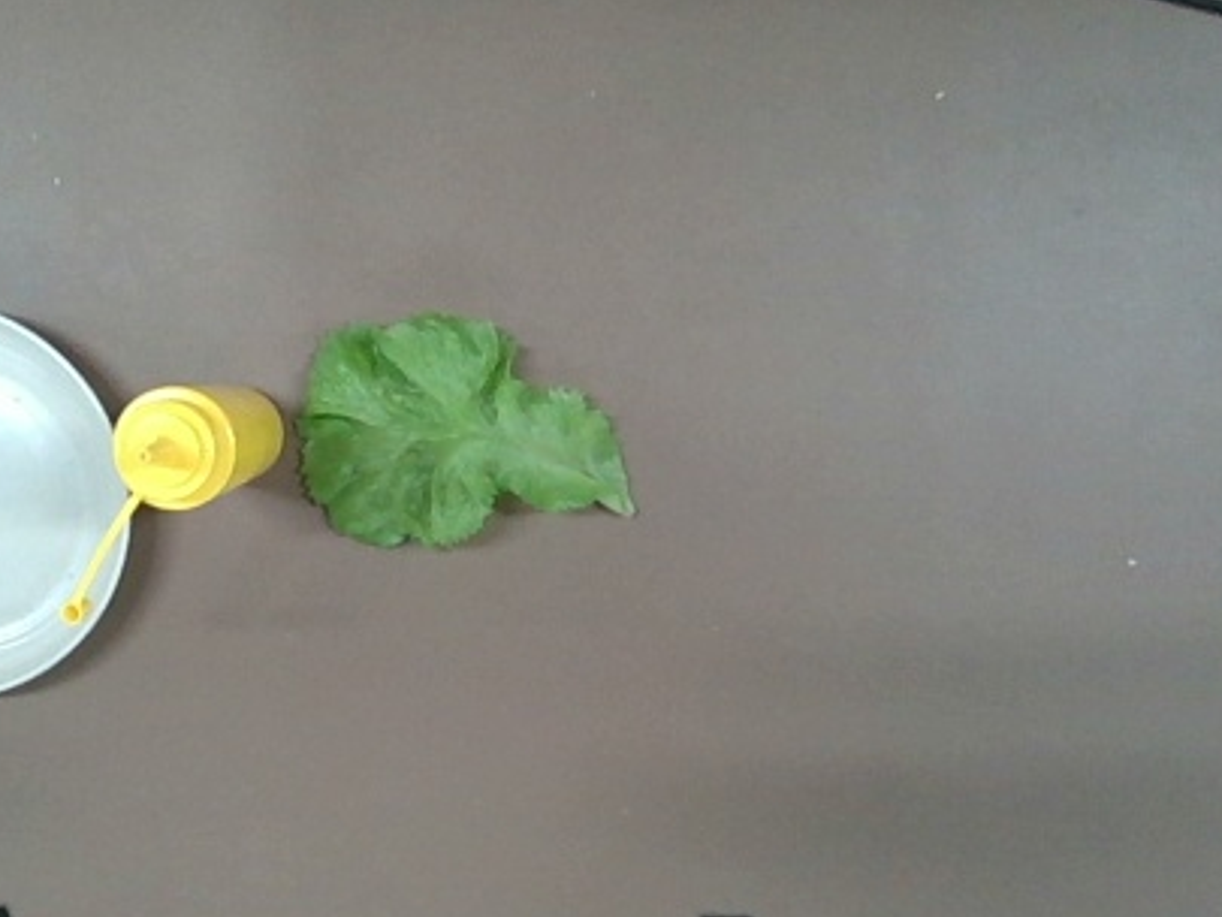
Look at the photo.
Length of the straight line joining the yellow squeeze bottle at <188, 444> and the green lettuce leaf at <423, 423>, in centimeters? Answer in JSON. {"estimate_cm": 15.5}
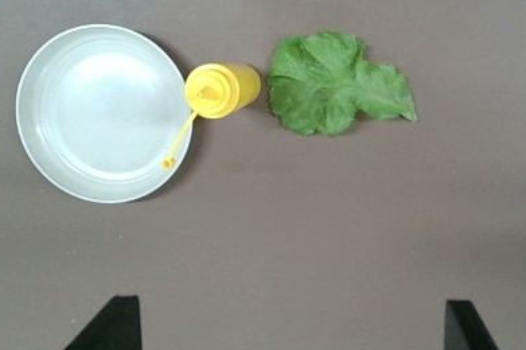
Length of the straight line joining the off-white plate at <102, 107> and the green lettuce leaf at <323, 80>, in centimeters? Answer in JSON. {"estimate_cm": 25.3}
